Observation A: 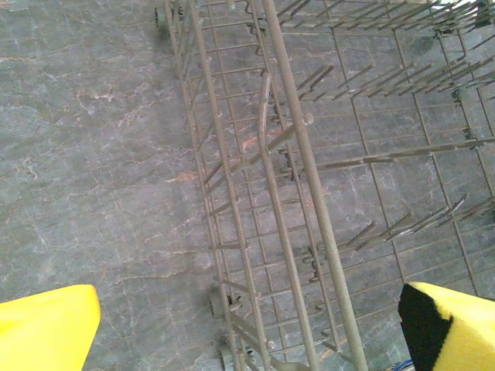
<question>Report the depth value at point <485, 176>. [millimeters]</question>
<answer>491 mm</answer>
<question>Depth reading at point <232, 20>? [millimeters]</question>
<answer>412 mm</answer>
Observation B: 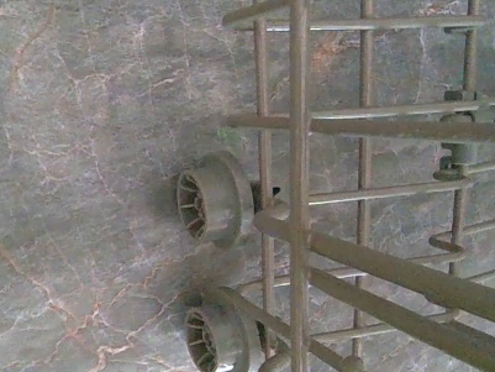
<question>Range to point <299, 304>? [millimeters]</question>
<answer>124 mm</answer>
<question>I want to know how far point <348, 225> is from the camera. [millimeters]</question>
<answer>236 mm</answer>
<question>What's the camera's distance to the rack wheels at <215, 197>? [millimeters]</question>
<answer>165 mm</answer>
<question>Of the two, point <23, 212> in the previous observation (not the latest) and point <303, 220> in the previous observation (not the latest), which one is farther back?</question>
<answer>point <303, 220> in the previous observation (not the latest)</answer>
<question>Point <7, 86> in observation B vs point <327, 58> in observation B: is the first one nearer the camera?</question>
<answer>yes</answer>
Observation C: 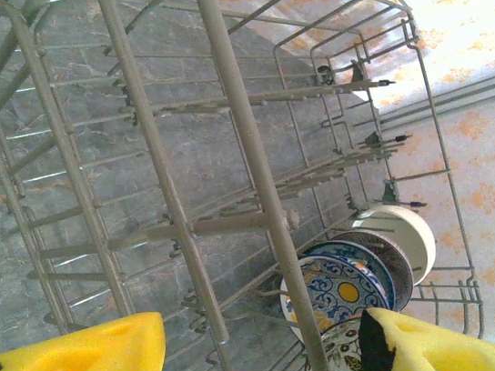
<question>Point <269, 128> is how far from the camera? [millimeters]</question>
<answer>482 mm</answer>
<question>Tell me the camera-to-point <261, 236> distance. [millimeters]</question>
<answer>432 mm</answer>
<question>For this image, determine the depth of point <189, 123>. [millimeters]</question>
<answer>387 mm</answer>
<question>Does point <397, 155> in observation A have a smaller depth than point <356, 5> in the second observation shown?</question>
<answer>no</answer>
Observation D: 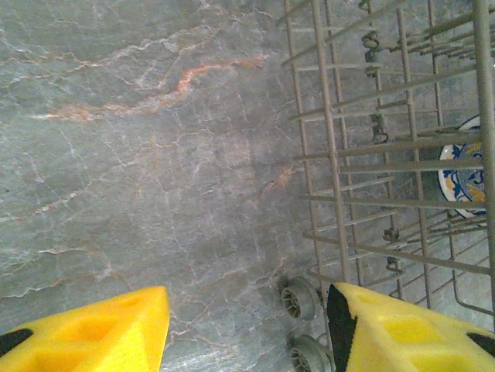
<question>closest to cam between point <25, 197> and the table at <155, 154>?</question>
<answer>point <25, 197></answer>
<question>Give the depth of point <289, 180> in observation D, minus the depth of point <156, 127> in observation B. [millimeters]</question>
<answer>92 mm</answer>
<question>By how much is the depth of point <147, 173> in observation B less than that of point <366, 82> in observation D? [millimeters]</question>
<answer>149 mm</answer>
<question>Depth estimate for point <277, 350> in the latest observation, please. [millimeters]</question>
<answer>262 mm</answer>
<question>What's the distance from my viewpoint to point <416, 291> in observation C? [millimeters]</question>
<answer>708 mm</answer>
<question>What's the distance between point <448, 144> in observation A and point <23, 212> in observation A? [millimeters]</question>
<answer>569 mm</answer>
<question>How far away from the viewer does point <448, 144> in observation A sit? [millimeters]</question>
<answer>470 mm</answer>
